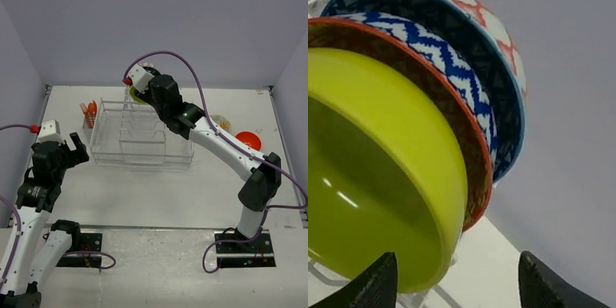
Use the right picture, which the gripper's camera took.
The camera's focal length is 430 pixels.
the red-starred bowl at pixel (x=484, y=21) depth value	184 mm
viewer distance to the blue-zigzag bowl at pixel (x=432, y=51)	160 mm
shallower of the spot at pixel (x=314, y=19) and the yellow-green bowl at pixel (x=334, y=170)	The spot at pixel (x=314, y=19)
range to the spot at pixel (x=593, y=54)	439 mm
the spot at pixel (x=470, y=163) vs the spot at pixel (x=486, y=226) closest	The spot at pixel (x=470, y=163)
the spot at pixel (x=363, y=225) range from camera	210 mm
